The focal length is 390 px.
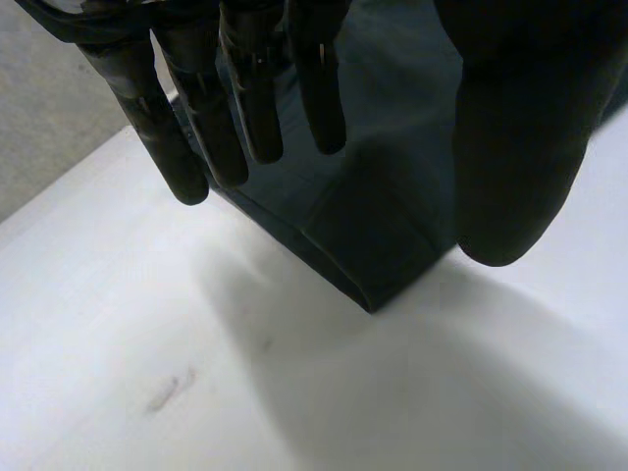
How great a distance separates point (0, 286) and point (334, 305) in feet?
1.211

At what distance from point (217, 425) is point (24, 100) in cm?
61.6

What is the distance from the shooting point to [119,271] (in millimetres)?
270

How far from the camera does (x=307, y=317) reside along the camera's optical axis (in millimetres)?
164

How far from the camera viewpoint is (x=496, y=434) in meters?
0.109

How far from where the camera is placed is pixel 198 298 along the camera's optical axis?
0.206 m

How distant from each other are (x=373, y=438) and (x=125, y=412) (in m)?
0.117

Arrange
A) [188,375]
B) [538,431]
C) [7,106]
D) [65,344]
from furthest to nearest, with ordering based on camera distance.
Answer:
1. [7,106]
2. [65,344]
3. [188,375]
4. [538,431]

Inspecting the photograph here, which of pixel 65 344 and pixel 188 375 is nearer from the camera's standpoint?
pixel 188 375

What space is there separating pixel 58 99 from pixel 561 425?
697mm

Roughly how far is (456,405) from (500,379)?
0.053 feet

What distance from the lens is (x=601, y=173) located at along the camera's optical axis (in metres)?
0.153

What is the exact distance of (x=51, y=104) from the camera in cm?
56.7

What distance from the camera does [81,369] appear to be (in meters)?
0.209

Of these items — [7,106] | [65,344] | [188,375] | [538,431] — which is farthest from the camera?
[7,106]

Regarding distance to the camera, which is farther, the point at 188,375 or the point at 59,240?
the point at 59,240

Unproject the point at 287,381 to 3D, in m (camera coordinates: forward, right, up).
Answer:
(0.147, -0.010, -0.055)

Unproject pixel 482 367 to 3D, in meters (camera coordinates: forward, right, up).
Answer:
(0.123, 0.054, -0.041)

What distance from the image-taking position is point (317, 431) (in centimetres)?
12.9

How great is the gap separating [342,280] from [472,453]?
0.081m

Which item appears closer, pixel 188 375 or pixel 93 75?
pixel 188 375

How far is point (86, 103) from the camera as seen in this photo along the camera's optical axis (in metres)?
0.590

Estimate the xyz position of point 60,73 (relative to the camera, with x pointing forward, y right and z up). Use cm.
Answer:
(56.0, -37.3, 24.3)
